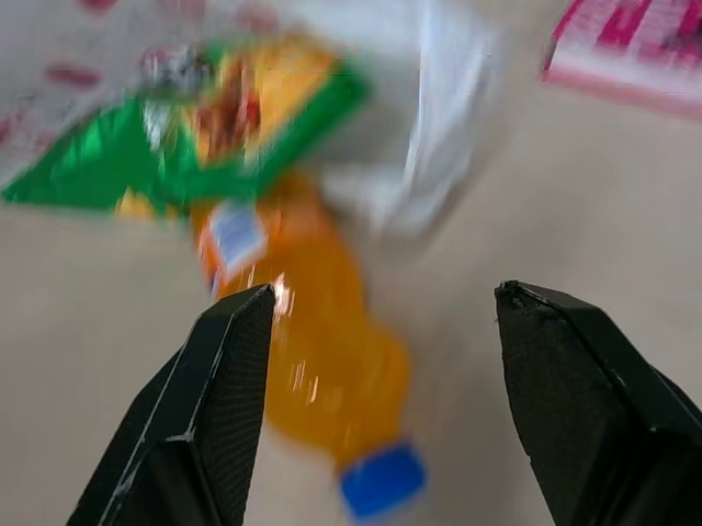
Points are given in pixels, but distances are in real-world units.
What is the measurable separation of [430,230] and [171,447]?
16.1cm

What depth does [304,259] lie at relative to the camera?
0.521 feet

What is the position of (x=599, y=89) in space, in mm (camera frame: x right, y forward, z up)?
(155, 261, 106)

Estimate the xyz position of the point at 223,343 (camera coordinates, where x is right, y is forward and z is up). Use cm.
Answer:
(-2.0, 6.9, -1.3)

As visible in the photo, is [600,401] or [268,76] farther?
[268,76]

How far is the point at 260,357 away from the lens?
0.293 feet

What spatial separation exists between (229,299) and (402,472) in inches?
2.94

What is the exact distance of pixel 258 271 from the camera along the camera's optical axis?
153 mm

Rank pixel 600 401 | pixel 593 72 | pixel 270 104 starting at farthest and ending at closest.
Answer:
1. pixel 593 72
2. pixel 270 104
3. pixel 600 401

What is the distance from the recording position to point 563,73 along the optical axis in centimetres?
26.5

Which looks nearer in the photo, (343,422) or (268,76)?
(343,422)

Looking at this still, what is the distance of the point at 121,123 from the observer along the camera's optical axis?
0.609 ft

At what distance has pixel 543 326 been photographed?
0.251ft

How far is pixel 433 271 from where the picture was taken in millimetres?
189

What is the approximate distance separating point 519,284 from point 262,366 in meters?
0.058

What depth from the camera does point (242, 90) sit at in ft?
0.604

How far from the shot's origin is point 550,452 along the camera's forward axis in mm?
73

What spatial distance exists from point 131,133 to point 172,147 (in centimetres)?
2.2

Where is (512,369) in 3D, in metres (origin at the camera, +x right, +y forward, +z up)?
(0.035, 0.091, -0.023)

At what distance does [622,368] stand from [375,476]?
82 mm

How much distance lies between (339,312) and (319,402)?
3.2 cm

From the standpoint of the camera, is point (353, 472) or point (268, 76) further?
point (268, 76)

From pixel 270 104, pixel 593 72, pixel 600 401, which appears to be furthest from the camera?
pixel 593 72
